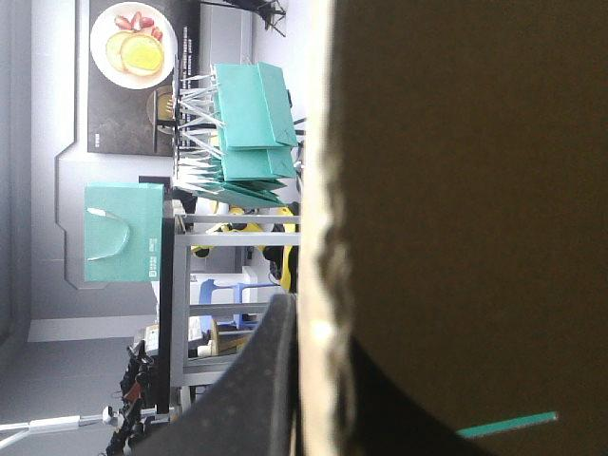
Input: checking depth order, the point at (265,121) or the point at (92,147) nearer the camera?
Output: the point at (265,121)
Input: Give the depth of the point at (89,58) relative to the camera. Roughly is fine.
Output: 487 cm
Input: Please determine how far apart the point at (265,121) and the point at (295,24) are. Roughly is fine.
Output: 243 cm
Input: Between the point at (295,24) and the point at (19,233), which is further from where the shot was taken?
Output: the point at (19,233)
